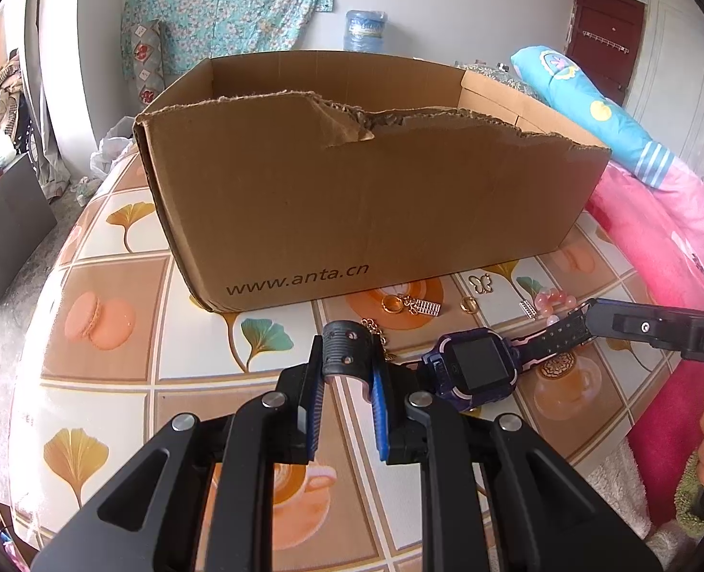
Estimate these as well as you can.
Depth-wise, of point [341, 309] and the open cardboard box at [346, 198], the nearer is the open cardboard box at [346, 198].
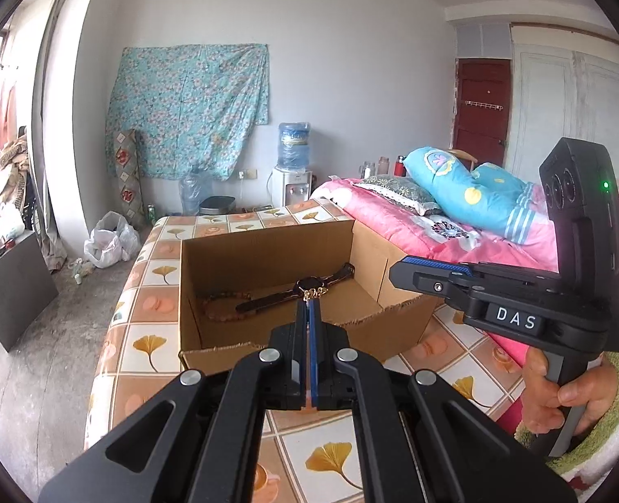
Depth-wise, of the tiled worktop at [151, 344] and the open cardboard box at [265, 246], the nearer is the tiled worktop.
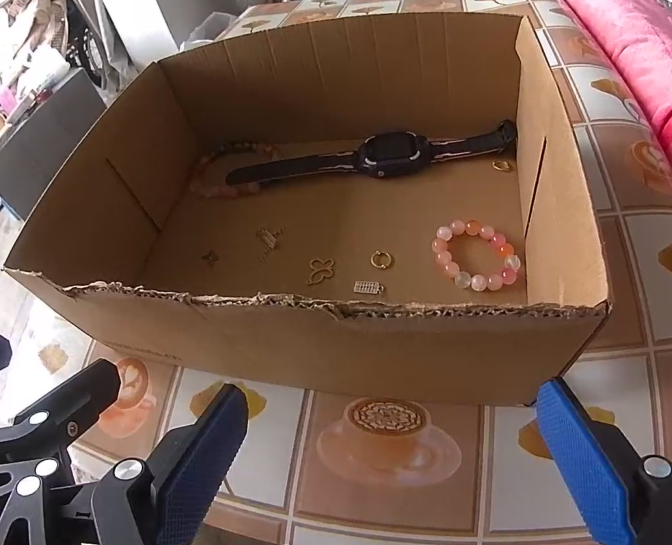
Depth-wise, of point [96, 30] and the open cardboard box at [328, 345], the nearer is the open cardboard box at [328, 345].
